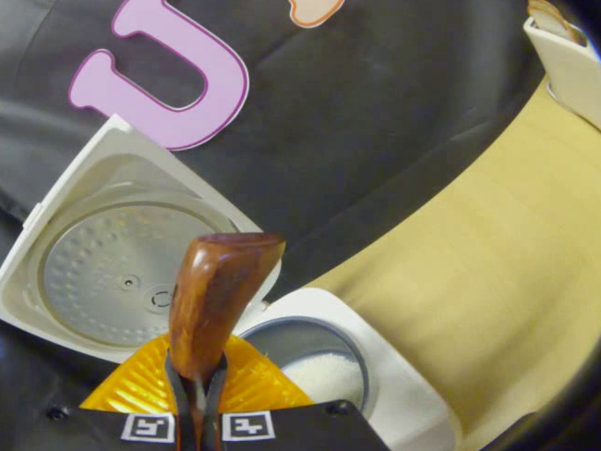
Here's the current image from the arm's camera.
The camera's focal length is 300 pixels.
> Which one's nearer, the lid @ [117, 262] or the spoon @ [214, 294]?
the spoon
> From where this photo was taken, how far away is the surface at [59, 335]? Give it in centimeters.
19.3 centimeters
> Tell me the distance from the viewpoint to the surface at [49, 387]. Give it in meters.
0.415 meters
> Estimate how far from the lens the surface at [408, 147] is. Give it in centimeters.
52.1 centimeters
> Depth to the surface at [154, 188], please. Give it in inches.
7.3 inches
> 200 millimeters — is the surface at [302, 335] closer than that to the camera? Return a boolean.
false
